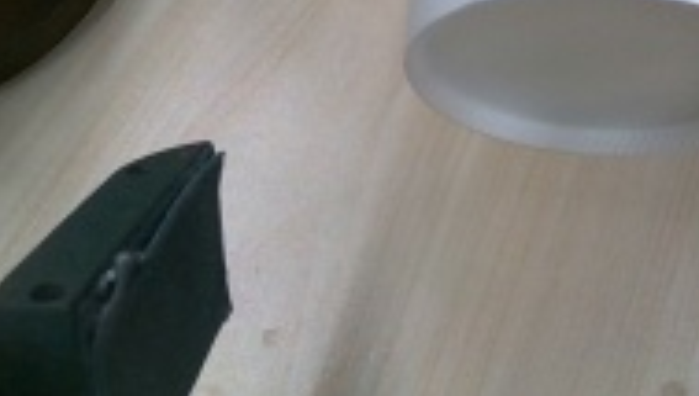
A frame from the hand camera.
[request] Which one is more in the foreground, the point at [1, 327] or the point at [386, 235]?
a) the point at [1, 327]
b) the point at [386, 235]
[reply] a
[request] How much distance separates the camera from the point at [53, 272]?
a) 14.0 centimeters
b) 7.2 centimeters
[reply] b
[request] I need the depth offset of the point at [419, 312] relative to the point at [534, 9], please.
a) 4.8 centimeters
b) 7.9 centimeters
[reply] b
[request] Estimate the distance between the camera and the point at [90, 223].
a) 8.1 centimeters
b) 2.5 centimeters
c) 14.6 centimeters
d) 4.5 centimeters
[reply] a
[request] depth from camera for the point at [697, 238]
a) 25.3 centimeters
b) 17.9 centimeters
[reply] b
